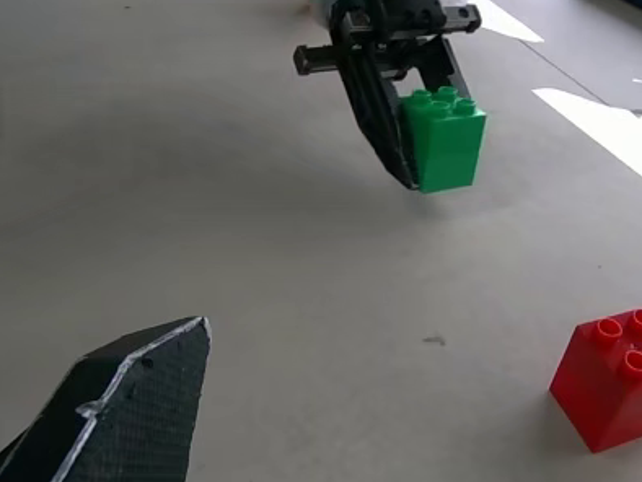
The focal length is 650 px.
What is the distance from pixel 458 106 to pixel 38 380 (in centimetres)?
19.9

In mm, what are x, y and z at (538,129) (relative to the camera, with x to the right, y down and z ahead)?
(132, -68, 381)

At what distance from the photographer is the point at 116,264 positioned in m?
0.275

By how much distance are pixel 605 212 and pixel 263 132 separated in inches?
7.39

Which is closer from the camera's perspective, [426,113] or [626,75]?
[426,113]

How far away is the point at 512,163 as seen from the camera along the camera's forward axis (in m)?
0.350

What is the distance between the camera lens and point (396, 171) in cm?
30.3

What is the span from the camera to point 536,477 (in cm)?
20.7

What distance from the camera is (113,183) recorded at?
1.042 ft

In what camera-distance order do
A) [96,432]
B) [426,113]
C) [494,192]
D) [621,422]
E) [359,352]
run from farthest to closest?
[494,192], [426,113], [359,352], [621,422], [96,432]

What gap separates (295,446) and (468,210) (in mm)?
155

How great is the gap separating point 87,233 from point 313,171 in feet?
0.367

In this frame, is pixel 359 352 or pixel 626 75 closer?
pixel 359 352

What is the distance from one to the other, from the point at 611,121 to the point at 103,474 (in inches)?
15.82

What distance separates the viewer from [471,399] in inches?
9.07

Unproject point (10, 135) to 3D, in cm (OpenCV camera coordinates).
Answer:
(-16.0, -5.4, 34.7)

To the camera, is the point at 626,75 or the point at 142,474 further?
the point at 626,75

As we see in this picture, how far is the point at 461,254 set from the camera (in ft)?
0.952

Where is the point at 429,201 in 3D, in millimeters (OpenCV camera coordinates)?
(54, -20, 320)

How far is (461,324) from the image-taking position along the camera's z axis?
259mm

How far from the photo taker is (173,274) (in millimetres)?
272

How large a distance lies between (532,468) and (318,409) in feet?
0.250

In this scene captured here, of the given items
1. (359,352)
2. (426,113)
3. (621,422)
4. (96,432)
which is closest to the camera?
(96,432)
